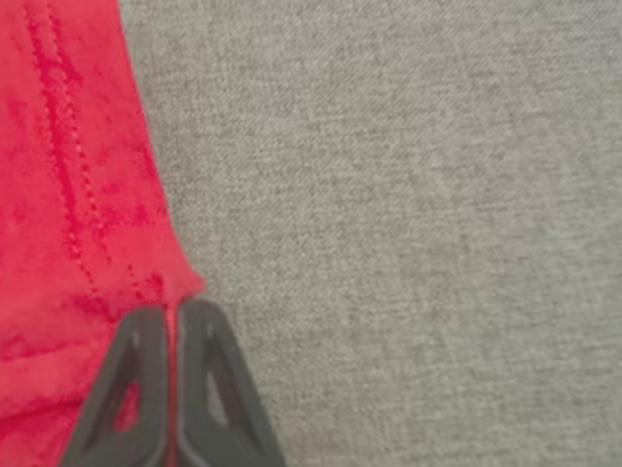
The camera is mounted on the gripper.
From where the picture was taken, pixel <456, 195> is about 5.9 inches away.
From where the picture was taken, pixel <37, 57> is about 5.0 inches away.
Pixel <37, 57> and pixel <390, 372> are 3.1 inches apart.
